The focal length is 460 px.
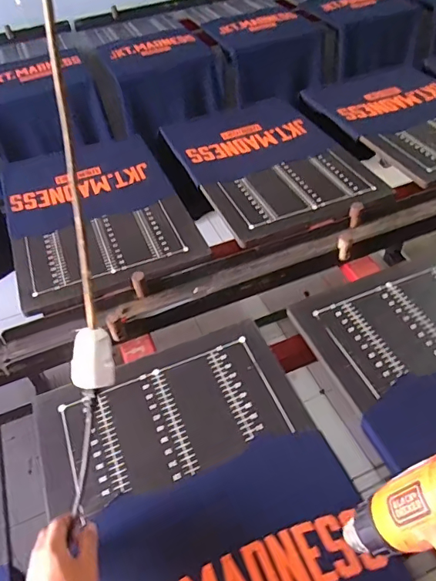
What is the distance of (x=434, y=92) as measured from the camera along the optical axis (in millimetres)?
1470

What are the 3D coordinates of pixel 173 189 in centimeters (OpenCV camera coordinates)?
(-11.7, -26.8, 120.9)

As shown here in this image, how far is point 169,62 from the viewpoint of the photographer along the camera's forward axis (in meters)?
1.96

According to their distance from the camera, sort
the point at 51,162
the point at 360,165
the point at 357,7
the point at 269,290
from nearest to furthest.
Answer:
1. the point at 269,290
2. the point at 360,165
3. the point at 51,162
4. the point at 357,7

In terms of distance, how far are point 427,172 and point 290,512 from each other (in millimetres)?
928

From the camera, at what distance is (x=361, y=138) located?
1.33 metres

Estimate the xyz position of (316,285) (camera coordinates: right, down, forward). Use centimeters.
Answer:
(21.1, -1.1, 97.4)

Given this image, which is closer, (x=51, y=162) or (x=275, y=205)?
(x=275, y=205)

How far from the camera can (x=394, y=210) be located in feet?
3.50

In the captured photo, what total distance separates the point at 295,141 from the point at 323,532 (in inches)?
41.92

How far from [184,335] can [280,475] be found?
0.35 metres

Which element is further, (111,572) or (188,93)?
(188,93)

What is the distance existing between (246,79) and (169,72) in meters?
0.33

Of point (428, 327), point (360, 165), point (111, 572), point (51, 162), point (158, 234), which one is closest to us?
point (111, 572)

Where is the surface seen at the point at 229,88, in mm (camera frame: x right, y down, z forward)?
(48, -868, 1972)

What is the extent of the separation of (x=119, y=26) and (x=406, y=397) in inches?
91.76

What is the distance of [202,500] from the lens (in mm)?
638

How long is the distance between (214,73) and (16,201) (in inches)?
45.43

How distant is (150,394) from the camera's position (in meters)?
0.76

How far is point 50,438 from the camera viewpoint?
0.72 metres

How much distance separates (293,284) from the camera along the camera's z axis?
3.157 feet

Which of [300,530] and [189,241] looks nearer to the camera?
[300,530]

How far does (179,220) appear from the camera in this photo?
1.10 meters
